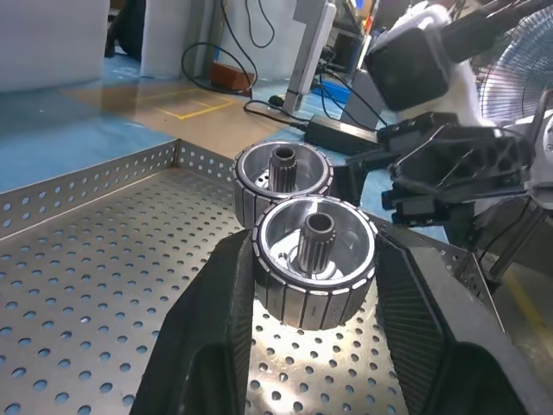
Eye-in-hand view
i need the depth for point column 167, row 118 about 0.628m
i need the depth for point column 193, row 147 about 0.447m
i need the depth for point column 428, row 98 about 0.193m
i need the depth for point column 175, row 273 about 0.277m
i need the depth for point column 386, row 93 about 0.208m
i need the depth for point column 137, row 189 about 0.378m
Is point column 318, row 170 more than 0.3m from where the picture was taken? no
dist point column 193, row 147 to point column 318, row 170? about 0.345m
